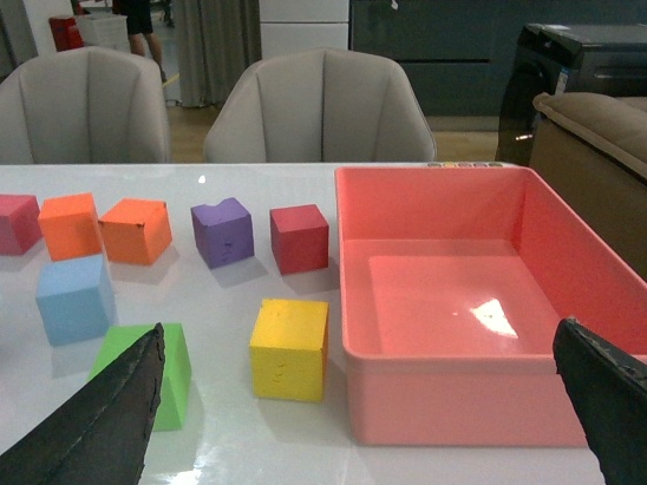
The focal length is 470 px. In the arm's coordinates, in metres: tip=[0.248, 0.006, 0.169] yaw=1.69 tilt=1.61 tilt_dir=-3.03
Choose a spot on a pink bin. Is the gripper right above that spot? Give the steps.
Pink bin: pixel (455, 401)
Spot straight below the gripper: below the image
Error right in the image ≈ 0.093 m
Error up in the image ≈ 0.155 m
Image right, in the arm's axes = (cos(yaw), sin(yaw)) = (cos(1.69), sin(1.69)) = (-0.119, 0.993)
Image up, in the arm's axes = (-sin(yaw), cos(yaw)) = (-0.993, -0.119)
Move = error right × image right + error up × image up = 0.093 × (-0.119, 0.993) + 0.155 × (-0.993, -0.119) = (-0.165, 0.074) m
Target = tip + move = (0.248, 0.006) + (-0.165, 0.074) = (0.083, 0.080) m
Length of the move = √((-0.165)² + 0.074²) = 0.181 m
Lined up (within 0.02 m)? 0.181 ≥ 0.02, so no
